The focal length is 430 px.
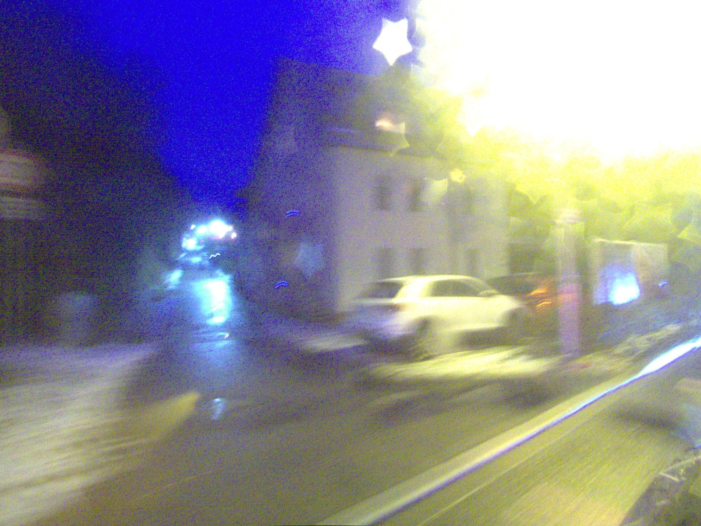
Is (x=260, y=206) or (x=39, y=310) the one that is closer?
(x=39, y=310)

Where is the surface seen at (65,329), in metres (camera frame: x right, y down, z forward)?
(-7.28, 1.64, 10.72)

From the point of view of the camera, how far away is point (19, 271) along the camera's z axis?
10.4 meters

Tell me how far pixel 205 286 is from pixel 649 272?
29638 millimetres

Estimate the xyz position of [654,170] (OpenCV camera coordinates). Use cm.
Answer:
(1047, -308, 1564)

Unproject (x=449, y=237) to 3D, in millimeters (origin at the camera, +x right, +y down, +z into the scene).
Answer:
(4306, -1084, 19302)

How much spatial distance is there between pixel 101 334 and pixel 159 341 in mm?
2568

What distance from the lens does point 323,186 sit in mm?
17760

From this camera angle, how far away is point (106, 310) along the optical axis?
16891 mm

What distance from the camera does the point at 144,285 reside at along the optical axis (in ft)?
100

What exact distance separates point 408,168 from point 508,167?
19.7 feet

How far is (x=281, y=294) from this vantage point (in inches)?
878

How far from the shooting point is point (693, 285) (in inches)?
526

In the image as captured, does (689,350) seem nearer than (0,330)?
Yes

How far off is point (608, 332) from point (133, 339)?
1424 cm

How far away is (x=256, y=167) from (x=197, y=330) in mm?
10699

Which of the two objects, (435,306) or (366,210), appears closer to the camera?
(435,306)

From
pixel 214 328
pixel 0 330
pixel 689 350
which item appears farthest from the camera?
pixel 214 328

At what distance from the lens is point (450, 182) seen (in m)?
19.4

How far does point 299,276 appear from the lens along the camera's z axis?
2017cm

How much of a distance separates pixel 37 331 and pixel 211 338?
16.0 feet

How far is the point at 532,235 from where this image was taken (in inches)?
864

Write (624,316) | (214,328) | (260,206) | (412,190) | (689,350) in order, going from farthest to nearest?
(260,206)
(412,190)
(214,328)
(624,316)
(689,350)
